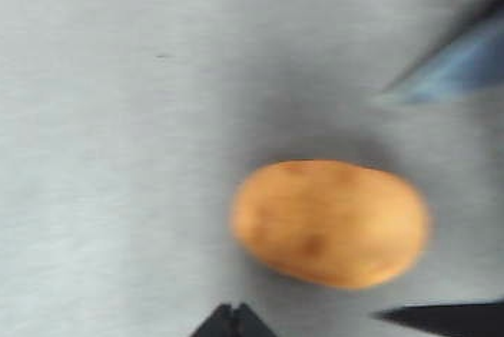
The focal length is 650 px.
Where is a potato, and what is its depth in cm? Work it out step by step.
Location: (331, 222)
Edge pixels: (233, 201), (423, 243)
Apparent span = sqrt((423 - 233)^2 + (243 - 201)^2) = 195 px
True span ≈ 9.7 cm
Depth = focal length * true span / apparent span = 650 * 9.7 / 195 = 32.3 cm
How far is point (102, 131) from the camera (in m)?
0.398
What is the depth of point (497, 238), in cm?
34.1
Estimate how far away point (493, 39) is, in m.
0.241
